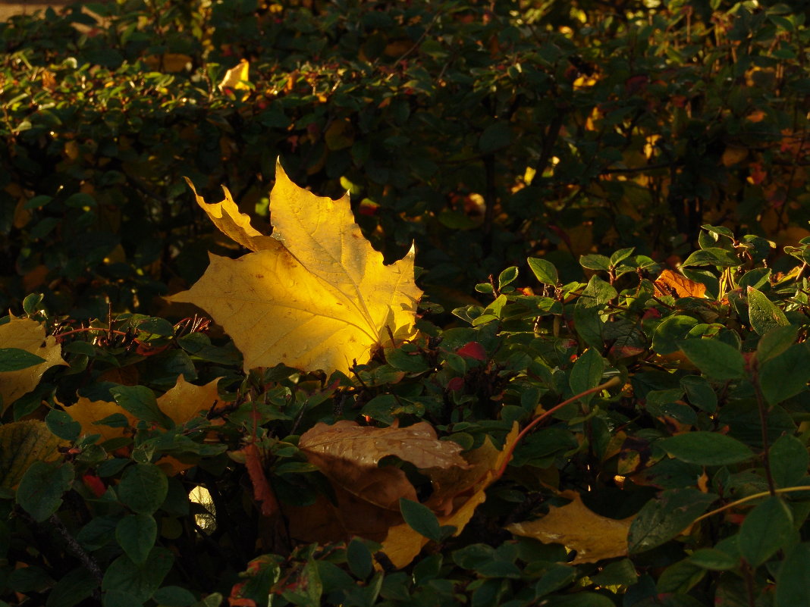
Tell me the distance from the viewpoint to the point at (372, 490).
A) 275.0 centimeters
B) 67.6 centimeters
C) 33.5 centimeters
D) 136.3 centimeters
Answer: B)
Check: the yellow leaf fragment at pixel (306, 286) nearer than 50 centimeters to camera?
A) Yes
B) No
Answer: B)
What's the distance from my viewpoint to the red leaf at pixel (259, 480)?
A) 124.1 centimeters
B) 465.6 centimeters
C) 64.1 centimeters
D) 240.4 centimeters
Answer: C)
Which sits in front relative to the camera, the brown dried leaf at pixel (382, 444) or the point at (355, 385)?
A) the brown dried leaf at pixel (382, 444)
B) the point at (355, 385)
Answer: A)
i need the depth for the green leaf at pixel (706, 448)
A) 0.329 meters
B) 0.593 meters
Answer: B)
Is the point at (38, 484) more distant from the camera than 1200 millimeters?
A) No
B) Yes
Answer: A)
